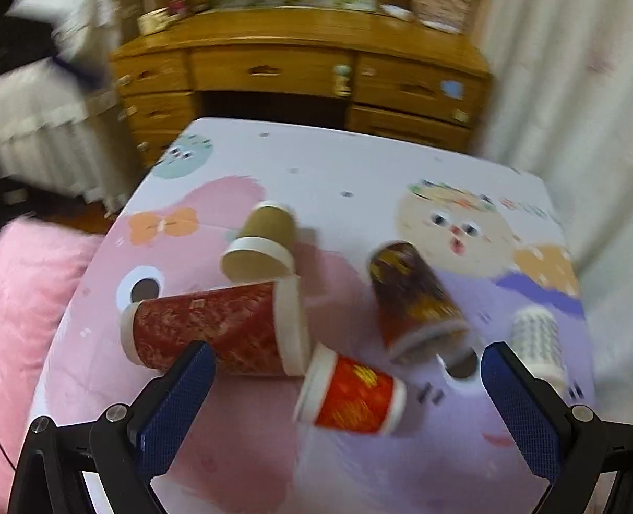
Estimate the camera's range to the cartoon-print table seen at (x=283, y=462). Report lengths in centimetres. About 24.7 cm.
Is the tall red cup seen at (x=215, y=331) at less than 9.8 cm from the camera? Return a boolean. False
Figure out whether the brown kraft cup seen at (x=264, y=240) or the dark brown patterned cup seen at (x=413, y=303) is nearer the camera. The dark brown patterned cup.
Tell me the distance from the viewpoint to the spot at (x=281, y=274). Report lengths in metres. About 0.312 m.
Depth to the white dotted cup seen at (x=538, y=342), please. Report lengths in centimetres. About 24.9 cm.
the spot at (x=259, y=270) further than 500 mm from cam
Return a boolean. False
